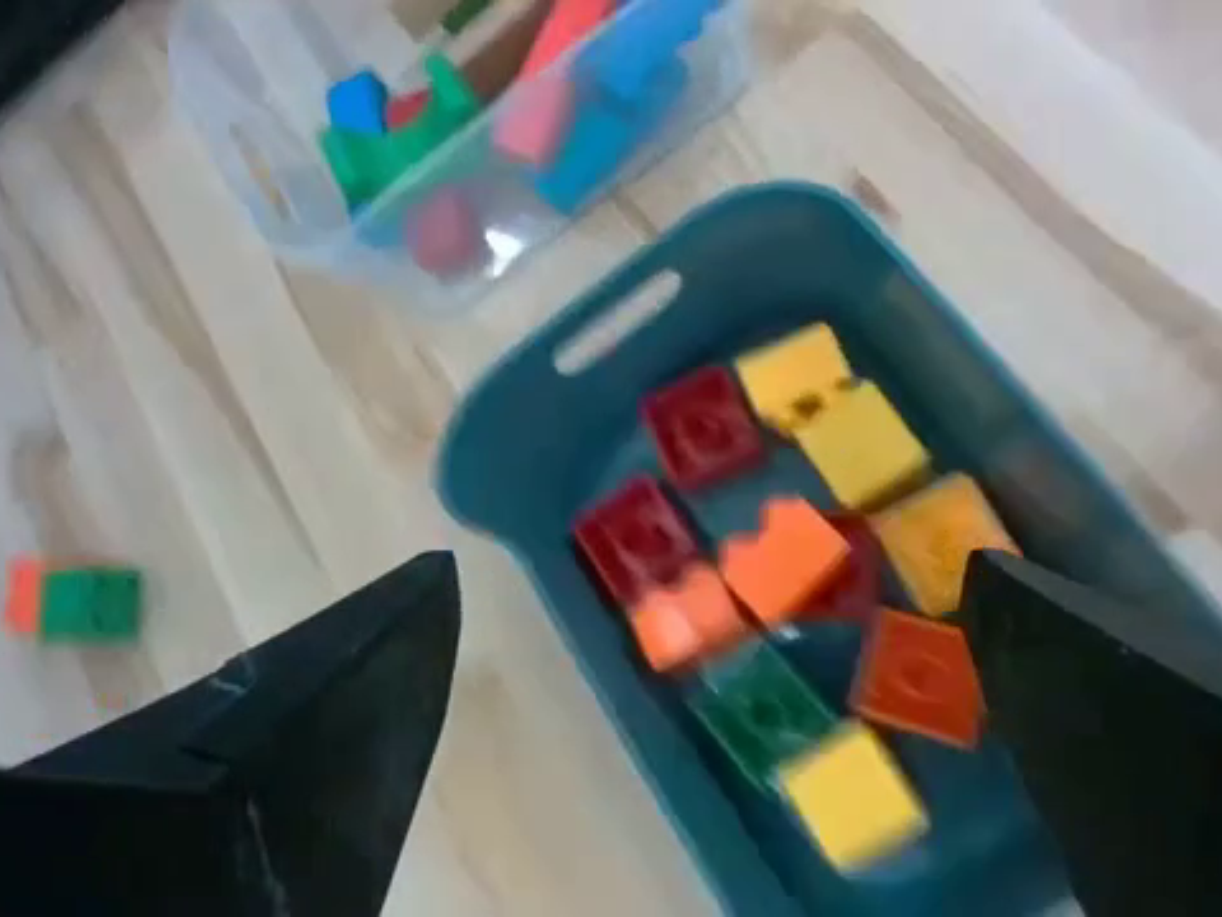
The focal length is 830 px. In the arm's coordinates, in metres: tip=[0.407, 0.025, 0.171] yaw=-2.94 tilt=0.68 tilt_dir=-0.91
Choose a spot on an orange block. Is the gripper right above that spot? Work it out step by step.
Orange block: pixel (785, 561)
Spot straight below the gripper: (862, 631)
Error right in the picture ≈ -0.016 m
Error up in the picture ≈ 0.018 m
Picture right, in the arm's axes = (cos(yaw), sin(yaw)) = (cos(-2.94), sin(-2.94)) = (-0.980, -0.200)
Picture up, in the arm's axes = (-sin(yaw), cos(yaw)) = (0.200, -0.980)
Move = error right × picture right + error up × picture up = -0.016 × (-0.980, -0.200) + 0.018 × (0.200, -0.980) = (0.019, -0.014) m
New position = tip + move = (0.407, 0.025) + (0.019, -0.014) = (0.426, 0.011) m
Length of the move = √(0.019² + (-0.014)²) = 0.024 m
Lined up (within 0.02 m)? 0.024 ≥ 0.02, so no
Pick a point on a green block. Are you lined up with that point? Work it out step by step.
Green block: pixel (87, 597)
Spot straight below the gripper: (862, 631)
Error right in the picture ≈ -0.306 m
Error up in the picture ≈ 0.014 m
Picture right, in the arm's axes = (cos(yaw), sin(yaw)) = (cos(-2.94), sin(-2.94)) = (-0.980, -0.200)
Picture up, in the arm's axes = (-sin(yaw), cos(yaw)) = (0.200, -0.980)
Move = error right × picture right + error up × picture up = -0.306 × (-0.980, -0.200) + 0.014 × (0.200, -0.980) = (0.303, 0.047) m
New position = tip + move = (0.407, 0.025) + (0.303, 0.047) = (0.710, 0.072) m
Length of the move = √(0.303² + 0.047²) = 0.307 m
Lined up (within 0.02 m)? 0.307 ≥ 0.02, so no
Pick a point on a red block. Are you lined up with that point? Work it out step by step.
Red block: pixel (698, 419)
Spot straight below the gripper: (862, 631)
Error right in the picture ≈ -0.049 m
Error up in the picture ≈ 0.070 m
Picture right, in the arm's axes = (cos(yaw), sin(yaw)) = (cos(-2.94), sin(-2.94)) = (-0.980, -0.200)
Picture up, in the arm's axes = (-sin(yaw), cos(yaw)) = (0.200, -0.980)
Move = error right × picture right + error up × picture up = -0.049 × (-0.980, -0.200) + 0.070 × (0.200, -0.980) = (0.062, -0.059) m
New position = tip + move = (0.407, 0.025) + (0.062, -0.059) = (0.469, -0.034) m
Length of the move = √(0.062² + (-0.059)²) = 0.086 m
Lined up (within 0.02 m)? 0.086 ≥ 0.02, so no
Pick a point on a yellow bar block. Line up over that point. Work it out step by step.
Yellow bar block: pixel (856, 441)
Spot straight below the gripper: (862, 631)
Error right in the picture ≈ 0.003 m
Error up in the picture ≈ 0.056 m
Picture right, in the arm's axes = (cos(yaw), sin(yaw)) = (cos(-2.94), sin(-2.94)) = (-0.980, -0.200)
Picture up, in the arm's axes = (-sin(yaw), cos(yaw)) = (0.200, -0.980)
Move = error right × picture right + error up × picture up = 0.003 × (-0.980, -0.200) + 0.056 × (0.200, -0.980) = (0.008, -0.055) m
New position = tip + move = (0.407, 0.025) + (0.008, -0.055) = (0.415, -0.030) m
Length of the move = √(0.008² + (-0.055)²) = 0.056 m
Lined up to begin with (within 0.02 m)? 0.056 ≥ 0.02, so no
